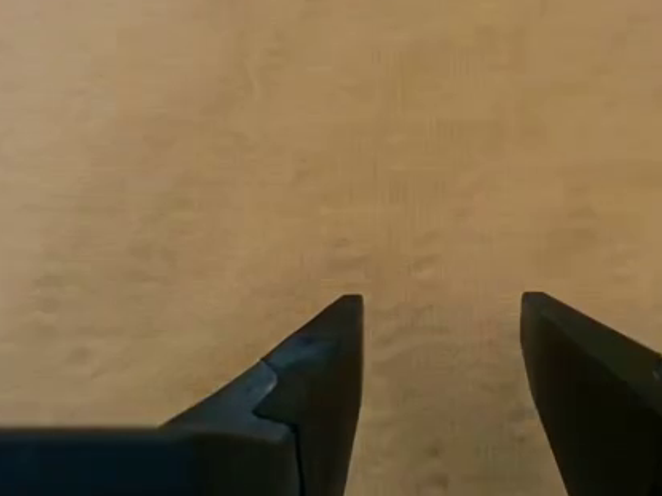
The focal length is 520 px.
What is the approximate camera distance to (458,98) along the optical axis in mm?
144

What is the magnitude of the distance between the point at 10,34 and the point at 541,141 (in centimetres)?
15.5

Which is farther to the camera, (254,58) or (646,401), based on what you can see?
(254,58)

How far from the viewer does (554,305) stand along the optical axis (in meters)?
0.093

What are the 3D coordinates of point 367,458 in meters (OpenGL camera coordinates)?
(0.009, -0.049, -0.120)

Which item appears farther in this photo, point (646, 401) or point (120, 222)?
point (120, 222)

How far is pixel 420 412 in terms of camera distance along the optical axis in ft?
0.400

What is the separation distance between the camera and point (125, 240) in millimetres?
140

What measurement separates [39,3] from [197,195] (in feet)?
0.263

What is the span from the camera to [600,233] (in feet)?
0.426

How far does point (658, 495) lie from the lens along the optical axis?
0.189ft

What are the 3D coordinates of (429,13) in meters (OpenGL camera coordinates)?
(0.030, 0.071, -0.152)

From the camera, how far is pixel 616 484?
6.7 cm

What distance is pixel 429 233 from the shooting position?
0.133 meters

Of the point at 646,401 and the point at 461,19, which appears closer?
the point at 646,401

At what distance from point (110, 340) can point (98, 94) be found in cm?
6.9

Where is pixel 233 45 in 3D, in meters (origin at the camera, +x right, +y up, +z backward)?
(-0.028, 0.059, -0.154)

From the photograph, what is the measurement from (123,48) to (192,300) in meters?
0.078

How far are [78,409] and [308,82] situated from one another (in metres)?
0.101

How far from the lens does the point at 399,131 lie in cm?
14.2

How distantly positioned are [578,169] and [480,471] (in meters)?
0.083
